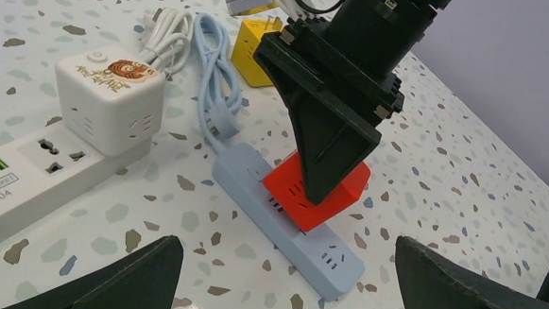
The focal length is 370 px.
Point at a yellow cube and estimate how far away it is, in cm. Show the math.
Position in the image: (251, 30)
Endpoints: (249, 85), (261, 19)
Size in pixels = sqrt((261 - 249)^2 + (85 - 19)^2) = 67 px
True size ≈ 8.3 cm
Depth = focal length * true size / size in pixels = 370 * 8.3 / 67 = 45.8 cm
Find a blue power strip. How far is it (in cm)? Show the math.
Position in the image: (323, 259)
Endpoints: (224, 151), (350, 288)
Size in pixels = sqrt((350 - 224)^2 + (288 - 151)^2) = 186 px
True size ≈ 17.2 cm
Depth = focal length * true size / size in pixels = 370 * 17.2 / 186 = 34.2 cm
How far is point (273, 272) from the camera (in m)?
0.330
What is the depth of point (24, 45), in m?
0.358
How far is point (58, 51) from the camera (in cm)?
37.3
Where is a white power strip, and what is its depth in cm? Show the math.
Position in the image: (48, 167)
Endpoints: (39, 131), (77, 195)
Size in pixels = sqrt((77 - 39)^2 + (195 - 131)^2) = 74 px
True size ≈ 5.6 cm
Depth = focal length * true size / size in pixels = 370 * 5.6 / 74 = 28.0 cm
